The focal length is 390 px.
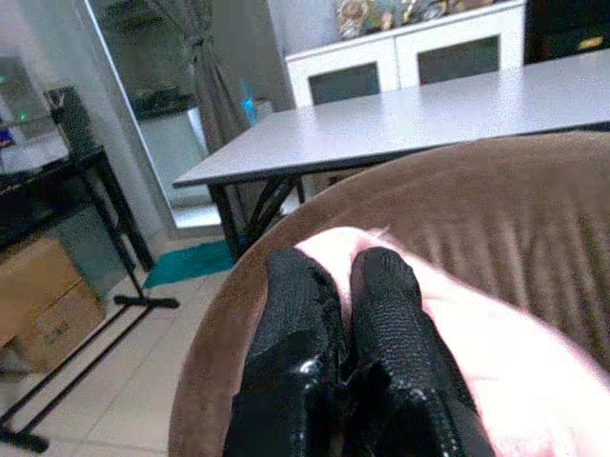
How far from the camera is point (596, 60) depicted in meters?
0.910

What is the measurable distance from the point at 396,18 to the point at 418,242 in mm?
1056

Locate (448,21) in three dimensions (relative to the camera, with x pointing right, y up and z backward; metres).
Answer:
(0.397, 0.570, -1.085)

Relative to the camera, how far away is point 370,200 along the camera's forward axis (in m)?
0.541

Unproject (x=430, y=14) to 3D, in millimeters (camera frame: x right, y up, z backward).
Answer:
(371, 629, -1161)

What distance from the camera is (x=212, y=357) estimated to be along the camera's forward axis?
416 mm

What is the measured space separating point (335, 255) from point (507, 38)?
1.236 metres

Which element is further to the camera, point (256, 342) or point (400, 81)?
point (400, 81)

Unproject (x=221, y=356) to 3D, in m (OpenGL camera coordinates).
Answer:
(-0.091, -0.142, -0.413)

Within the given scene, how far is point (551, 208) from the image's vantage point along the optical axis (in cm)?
49.2

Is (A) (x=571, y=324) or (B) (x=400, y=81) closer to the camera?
(A) (x=571, y=324)

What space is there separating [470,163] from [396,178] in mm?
102

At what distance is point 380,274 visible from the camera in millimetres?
78

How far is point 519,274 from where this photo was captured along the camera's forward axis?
1.621ft

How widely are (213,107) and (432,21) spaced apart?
0.873 m

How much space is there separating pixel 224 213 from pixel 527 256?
1.969 feet

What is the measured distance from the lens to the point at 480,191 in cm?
51.8

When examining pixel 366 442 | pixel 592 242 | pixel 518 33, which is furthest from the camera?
pixel 518 33

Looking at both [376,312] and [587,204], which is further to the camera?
[587,204]

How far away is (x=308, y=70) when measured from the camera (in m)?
1.232

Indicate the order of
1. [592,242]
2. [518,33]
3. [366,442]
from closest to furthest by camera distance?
[366,442] → [592,242] → [518,33]

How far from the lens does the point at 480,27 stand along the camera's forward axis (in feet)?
3.511

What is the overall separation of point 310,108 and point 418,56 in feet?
1.160
